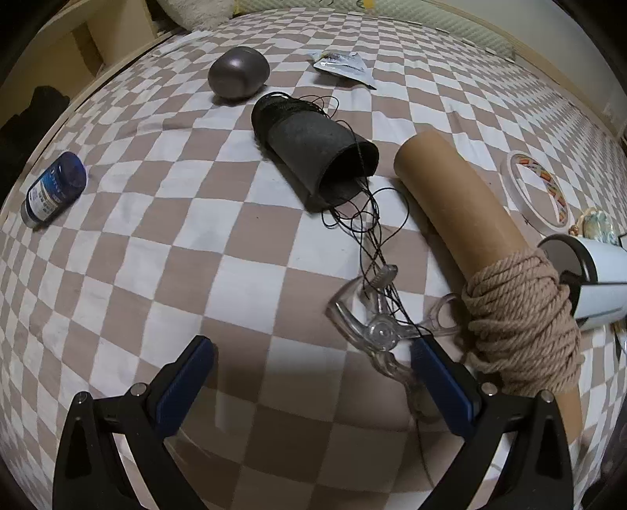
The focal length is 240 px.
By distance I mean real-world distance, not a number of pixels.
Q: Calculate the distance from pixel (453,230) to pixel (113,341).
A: 21.0 centimetres.
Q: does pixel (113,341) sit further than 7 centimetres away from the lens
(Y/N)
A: Y.
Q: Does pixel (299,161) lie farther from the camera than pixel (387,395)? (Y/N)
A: Y.
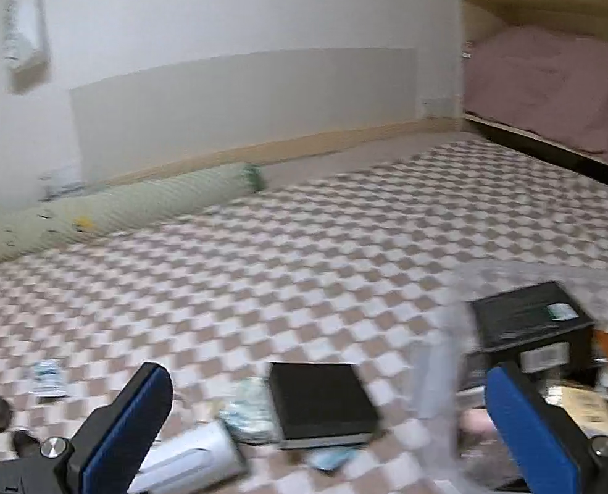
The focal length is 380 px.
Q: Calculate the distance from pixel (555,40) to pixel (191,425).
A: 144.4 centimetres.
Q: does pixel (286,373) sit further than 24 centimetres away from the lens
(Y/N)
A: Y.
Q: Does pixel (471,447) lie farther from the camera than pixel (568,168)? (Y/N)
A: N.
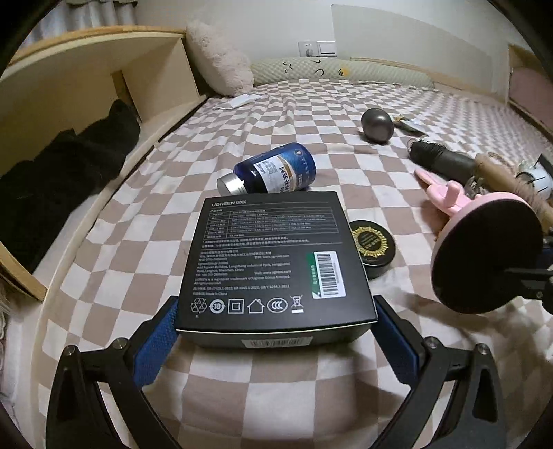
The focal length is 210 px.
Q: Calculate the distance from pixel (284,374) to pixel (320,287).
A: 5.9 centimetres.
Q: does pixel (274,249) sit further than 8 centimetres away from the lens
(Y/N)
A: Y.
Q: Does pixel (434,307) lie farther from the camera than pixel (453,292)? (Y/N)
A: Y.
